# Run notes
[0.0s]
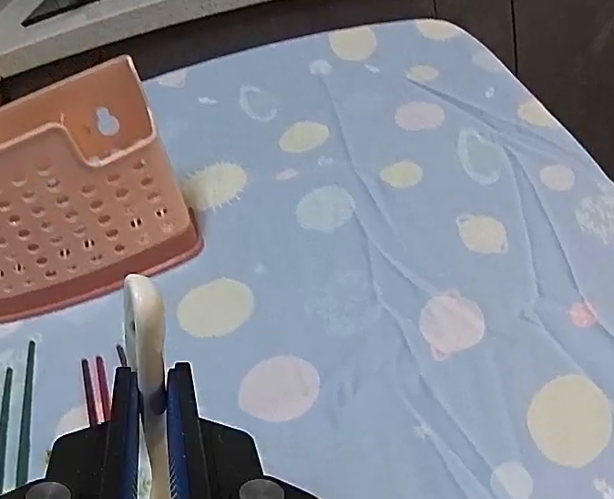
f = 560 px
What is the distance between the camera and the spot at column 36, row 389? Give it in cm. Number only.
35.3
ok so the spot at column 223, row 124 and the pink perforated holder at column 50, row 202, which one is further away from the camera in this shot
spot at column 223, row 124
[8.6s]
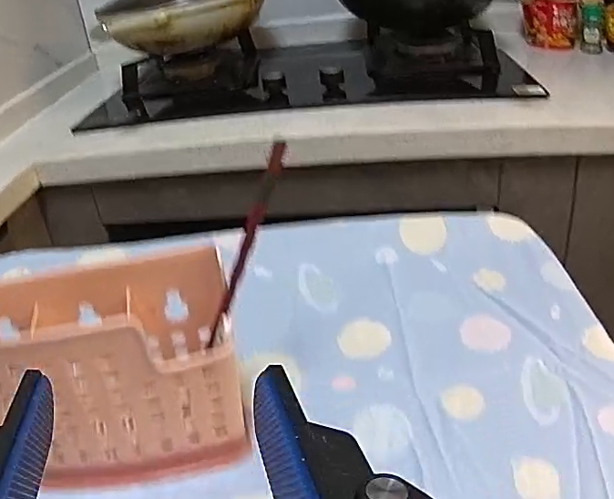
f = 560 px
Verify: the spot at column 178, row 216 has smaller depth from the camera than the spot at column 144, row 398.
No.
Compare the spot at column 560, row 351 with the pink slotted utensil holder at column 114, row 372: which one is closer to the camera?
pink slotted utensil holder at column 114, row 372
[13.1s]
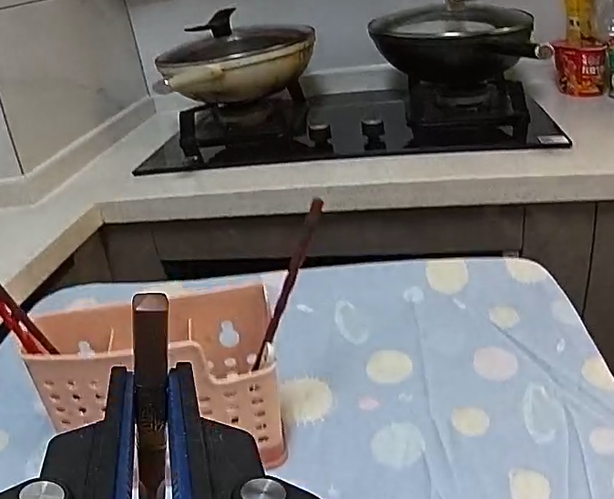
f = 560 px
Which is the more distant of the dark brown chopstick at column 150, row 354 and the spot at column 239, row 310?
spot at column 239, row 310
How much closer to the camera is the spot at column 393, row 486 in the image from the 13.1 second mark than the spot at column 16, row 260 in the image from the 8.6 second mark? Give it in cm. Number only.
17.2
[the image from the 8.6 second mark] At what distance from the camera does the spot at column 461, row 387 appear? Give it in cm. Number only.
42.7
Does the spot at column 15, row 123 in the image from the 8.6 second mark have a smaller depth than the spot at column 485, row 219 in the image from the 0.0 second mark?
No.
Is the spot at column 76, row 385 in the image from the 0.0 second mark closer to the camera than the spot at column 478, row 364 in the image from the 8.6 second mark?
Yes.
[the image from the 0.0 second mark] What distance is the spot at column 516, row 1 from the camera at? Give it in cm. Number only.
73.3
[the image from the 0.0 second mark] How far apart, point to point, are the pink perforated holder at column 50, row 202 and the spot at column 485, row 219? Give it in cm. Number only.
30.3
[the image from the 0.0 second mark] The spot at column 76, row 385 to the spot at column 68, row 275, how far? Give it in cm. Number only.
8.7
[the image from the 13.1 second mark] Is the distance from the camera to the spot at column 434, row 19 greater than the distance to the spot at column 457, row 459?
Yes.
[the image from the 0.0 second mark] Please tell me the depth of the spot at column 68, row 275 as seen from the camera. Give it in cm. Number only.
39.2
